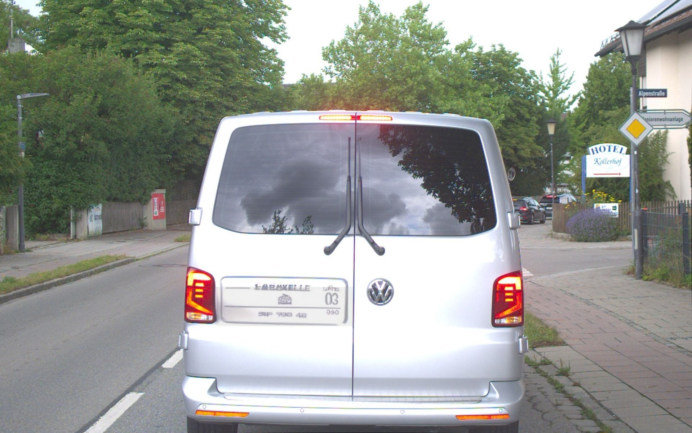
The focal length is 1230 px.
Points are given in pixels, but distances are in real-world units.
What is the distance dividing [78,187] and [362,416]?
104 ft

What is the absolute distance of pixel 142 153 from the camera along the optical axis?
4341 centimetres

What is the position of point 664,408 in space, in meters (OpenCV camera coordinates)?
(2.26, 1.38, 8.72)

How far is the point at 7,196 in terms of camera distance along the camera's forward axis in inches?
1007

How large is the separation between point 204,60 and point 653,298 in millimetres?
33408

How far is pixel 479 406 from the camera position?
617 centimetres

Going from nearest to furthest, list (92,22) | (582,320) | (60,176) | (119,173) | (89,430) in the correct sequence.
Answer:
(89,430)
(582,320)
(60,176)
(119,173)
(92,22)

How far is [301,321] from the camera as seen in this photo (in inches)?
245

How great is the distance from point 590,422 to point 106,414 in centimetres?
334

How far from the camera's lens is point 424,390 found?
615 centimetres

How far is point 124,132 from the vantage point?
3750 cm

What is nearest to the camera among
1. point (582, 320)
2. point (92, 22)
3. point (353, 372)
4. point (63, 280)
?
point (353, 372)

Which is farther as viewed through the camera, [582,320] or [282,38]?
[282,38]

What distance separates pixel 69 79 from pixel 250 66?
15.5m

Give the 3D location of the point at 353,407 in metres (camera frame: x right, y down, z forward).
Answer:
(0.05, 0.97, 6.16)

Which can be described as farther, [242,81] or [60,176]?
[242,81]

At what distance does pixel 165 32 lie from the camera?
4821cm

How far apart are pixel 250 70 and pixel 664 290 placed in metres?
33.8

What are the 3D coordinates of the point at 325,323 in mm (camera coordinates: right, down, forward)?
(-92, 551, 6171)

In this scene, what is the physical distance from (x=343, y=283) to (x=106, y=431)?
2.54 m

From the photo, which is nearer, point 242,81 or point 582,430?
point 582,430

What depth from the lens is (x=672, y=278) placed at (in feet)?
62.0

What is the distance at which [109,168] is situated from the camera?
37701 mm
